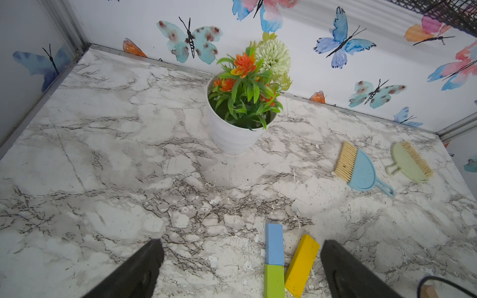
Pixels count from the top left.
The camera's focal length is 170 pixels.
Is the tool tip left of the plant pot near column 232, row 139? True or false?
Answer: False.
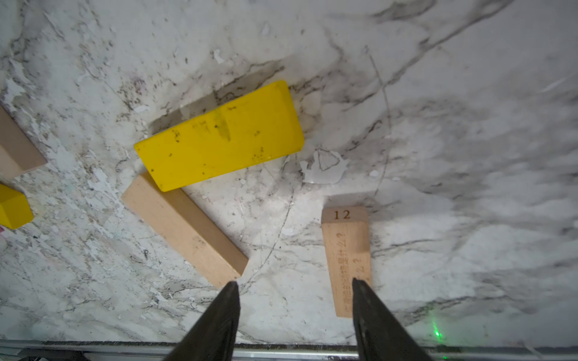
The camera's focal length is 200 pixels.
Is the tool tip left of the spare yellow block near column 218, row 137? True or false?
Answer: False.
